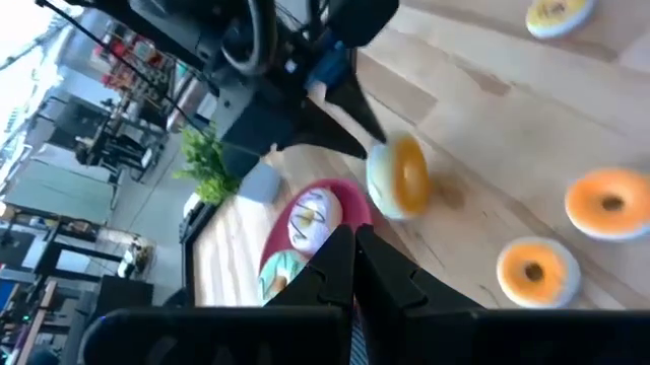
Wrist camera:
Operator: What's the sideways correction so the jaws line up with the orange donut at (607, 197), in cm? Just the number. Positive means right.
Robot: 17.1
Operator: How far away from the viewer does the orange donut at (607, 197) sit, in cm? Just the number.
Robot: 21.1
